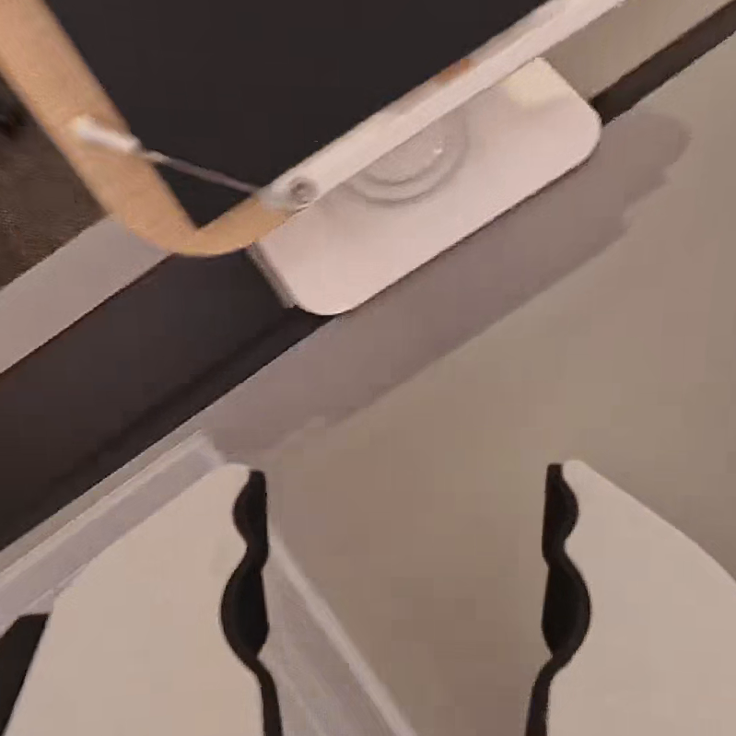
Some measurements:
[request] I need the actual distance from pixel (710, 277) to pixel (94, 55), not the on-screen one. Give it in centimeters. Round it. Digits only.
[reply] 33
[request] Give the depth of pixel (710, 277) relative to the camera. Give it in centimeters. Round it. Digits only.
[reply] 44
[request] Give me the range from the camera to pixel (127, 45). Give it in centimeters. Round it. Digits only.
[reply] 33
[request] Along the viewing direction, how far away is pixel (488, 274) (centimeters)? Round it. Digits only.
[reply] 48
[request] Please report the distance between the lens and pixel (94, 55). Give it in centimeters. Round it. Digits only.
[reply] 33
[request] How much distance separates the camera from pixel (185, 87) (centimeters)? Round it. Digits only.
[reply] 34
